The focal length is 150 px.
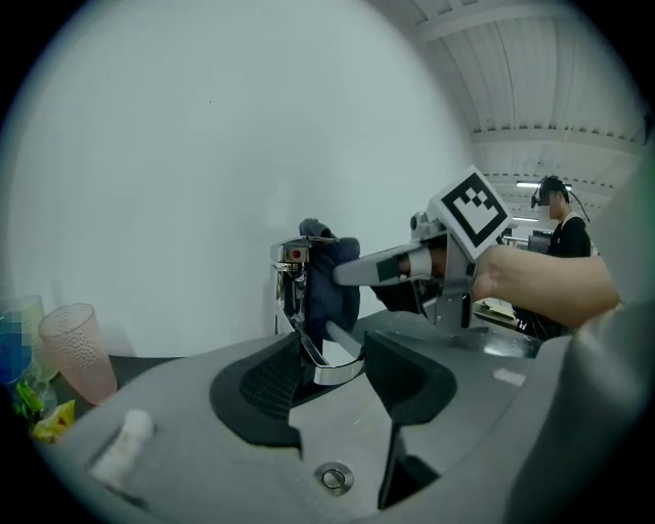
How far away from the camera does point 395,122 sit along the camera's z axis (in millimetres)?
360

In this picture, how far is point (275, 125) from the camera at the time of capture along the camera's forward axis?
0.193 metres

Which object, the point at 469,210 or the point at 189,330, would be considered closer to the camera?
the point at 469,210

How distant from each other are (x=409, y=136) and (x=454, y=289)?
571 mm

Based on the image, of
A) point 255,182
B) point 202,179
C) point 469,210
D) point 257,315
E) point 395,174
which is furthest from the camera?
point 395,174

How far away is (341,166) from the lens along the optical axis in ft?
0.914

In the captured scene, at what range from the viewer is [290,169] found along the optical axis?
224mm

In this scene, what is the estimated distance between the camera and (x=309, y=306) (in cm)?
17.0

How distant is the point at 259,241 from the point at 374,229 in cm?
25.9

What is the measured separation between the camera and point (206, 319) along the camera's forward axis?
0.604ft

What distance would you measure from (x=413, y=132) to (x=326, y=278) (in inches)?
25.26

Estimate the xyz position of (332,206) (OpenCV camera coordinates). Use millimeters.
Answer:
(8, -102, 282)

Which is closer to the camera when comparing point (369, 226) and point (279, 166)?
point (279, 166)

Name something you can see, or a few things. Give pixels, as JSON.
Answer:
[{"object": "ribbed ceiling", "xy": [531, 93]}]

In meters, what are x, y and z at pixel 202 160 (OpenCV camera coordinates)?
(-0.165, -0.132, 0.148)

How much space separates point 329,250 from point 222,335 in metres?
0.211

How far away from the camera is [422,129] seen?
0.471m

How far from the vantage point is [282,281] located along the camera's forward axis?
164mm
